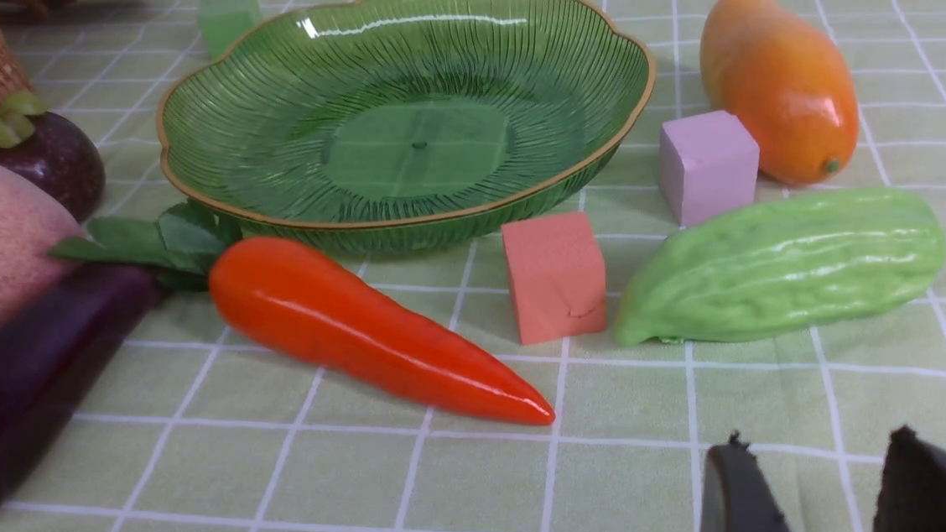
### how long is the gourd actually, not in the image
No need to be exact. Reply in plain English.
The longest visible dimension of the gourd is 12 centimetres.

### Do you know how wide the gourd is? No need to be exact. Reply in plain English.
In reality, the gourd is 5 centimetres wide.

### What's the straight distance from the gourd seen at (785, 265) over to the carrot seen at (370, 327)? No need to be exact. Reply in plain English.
In the real scene, the gourd and the carrot are separated by 15 centimetres, point to point.

